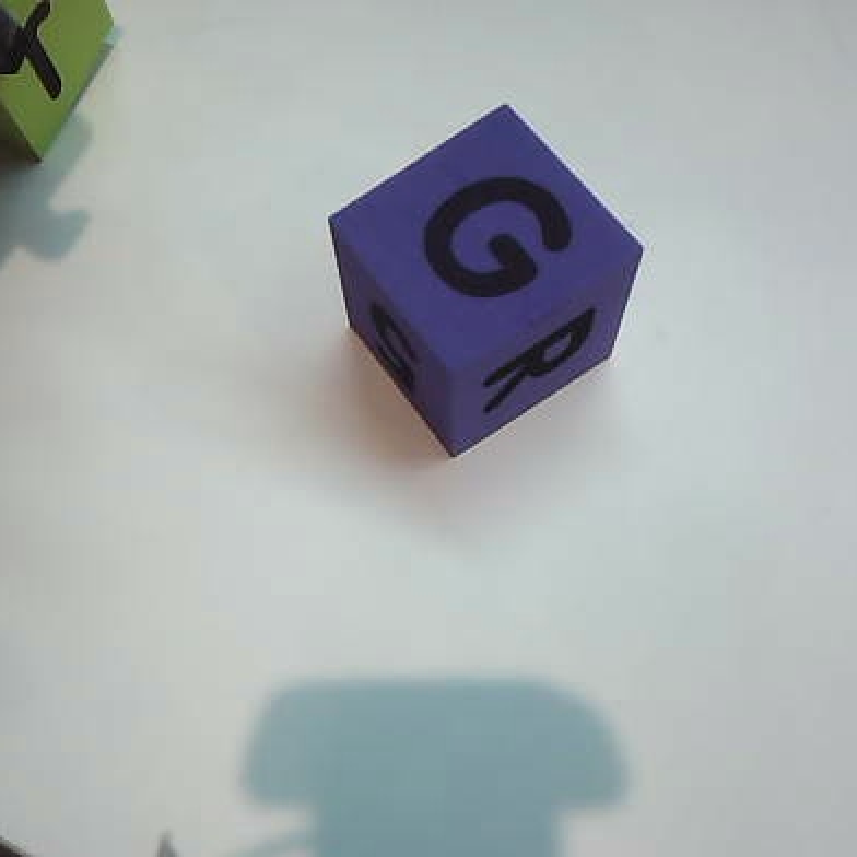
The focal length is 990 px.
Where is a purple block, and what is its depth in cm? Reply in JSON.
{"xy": [486, 272], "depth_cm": 21.9}
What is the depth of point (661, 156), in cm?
27.7
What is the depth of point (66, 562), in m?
0.267
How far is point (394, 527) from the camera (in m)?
0.255
